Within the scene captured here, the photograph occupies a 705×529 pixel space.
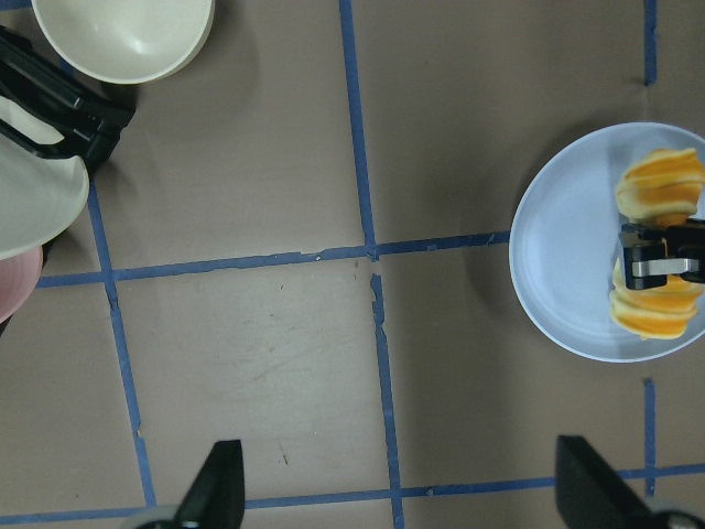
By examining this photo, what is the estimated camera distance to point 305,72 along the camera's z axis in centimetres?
43.4

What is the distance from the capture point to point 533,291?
459 millimetres

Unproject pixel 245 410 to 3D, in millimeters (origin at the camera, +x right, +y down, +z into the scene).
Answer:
(-113, 142, 498)

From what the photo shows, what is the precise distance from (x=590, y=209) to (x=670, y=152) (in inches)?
2.91

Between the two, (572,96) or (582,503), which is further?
(572,96)

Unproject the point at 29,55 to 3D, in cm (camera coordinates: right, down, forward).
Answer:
(-25.3, -15.8, 39.0)

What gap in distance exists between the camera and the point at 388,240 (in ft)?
1.516

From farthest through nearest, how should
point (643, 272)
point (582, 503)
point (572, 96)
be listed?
1. point (572, 96)
2. point (643, 272)
3. point (582, 503)

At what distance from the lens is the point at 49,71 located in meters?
0.388

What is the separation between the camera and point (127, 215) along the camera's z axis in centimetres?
46.2

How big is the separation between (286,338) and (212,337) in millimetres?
71

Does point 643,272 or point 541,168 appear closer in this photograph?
point 643,272

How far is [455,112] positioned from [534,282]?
0.165m

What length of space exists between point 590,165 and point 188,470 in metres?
0.473

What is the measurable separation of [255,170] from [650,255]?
329 mm

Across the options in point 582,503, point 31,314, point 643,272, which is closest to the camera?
point 582,503

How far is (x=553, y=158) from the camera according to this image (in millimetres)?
427

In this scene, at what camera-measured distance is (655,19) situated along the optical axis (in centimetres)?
41.9

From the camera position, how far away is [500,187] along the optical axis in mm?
451

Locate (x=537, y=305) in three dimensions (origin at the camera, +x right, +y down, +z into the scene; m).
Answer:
(0.156, 0.038, 0.459)

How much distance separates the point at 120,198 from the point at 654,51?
47.4 cm

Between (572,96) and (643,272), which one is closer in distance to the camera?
(643,272)

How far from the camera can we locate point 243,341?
48.4 cm
